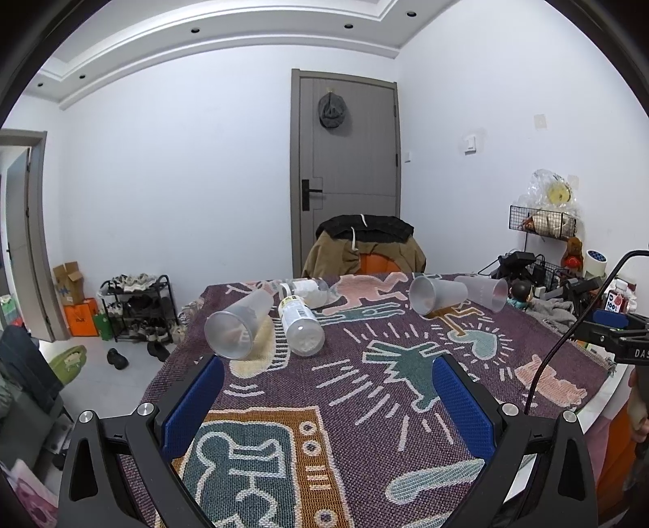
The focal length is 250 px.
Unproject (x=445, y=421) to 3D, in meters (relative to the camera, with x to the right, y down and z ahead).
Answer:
(0.148, 0.174, 0.252)

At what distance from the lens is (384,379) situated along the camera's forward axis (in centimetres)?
34.5

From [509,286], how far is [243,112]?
193.7 cm

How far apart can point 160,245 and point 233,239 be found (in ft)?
2.03

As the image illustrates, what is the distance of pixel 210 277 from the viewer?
1.81m

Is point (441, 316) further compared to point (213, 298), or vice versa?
point (213, 298)

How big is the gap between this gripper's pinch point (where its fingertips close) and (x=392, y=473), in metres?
0.19

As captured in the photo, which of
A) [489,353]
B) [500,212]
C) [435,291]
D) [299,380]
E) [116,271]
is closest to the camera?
[299,380]

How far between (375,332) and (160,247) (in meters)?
1.86

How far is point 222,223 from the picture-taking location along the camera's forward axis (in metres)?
1.71

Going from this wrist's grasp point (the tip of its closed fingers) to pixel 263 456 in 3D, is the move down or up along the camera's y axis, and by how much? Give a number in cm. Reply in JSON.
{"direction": "down", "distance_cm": 15.3}

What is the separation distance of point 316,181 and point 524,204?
1.42 meters

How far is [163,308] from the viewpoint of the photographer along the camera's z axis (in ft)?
5.36

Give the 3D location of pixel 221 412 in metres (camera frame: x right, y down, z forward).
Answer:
(-0.136, 0.167, 0.271)

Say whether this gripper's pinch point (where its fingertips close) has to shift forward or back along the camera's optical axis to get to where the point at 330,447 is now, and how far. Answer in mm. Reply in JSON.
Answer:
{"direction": "forward", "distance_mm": 101}

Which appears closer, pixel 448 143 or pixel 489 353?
pixel 489 353

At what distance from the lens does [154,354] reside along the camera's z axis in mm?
1448

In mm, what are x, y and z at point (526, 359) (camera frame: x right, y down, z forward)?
(361, 139, 328)

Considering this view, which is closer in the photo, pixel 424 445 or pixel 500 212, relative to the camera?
pixel 424 445

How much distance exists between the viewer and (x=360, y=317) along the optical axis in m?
0.54

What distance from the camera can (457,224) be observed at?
1290 millimetres

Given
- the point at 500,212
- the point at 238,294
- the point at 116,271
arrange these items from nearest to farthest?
the point at 238,294, the point at 500,212, the point at 116,271

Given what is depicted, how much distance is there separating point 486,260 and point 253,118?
180.0 cm

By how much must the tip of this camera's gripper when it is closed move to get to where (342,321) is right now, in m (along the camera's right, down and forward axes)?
(0.034, 0.047, 0.394)

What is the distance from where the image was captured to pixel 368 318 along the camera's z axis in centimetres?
53.3

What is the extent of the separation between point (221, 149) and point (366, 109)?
116.6 centimetres

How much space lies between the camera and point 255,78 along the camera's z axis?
1.38 m
